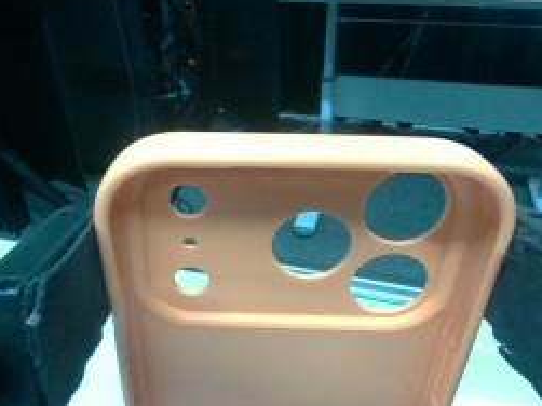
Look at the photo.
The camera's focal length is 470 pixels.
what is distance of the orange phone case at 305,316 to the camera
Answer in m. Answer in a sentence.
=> The orange phone case at 305,316 appears at a camera distance of 0.097 m.
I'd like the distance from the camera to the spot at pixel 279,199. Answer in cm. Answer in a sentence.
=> The range from the camera to the spot at pixel 279,199 is 8.7 cm.
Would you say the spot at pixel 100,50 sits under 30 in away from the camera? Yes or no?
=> no
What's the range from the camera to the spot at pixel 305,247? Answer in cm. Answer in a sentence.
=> The spot at pixel 305,247 sits 149.9 cm from the camera.
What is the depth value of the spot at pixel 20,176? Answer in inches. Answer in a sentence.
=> The camera sees the spot at pixel 20,176 at a depth of 56.3 in.
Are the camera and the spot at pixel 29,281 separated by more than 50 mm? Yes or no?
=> yes
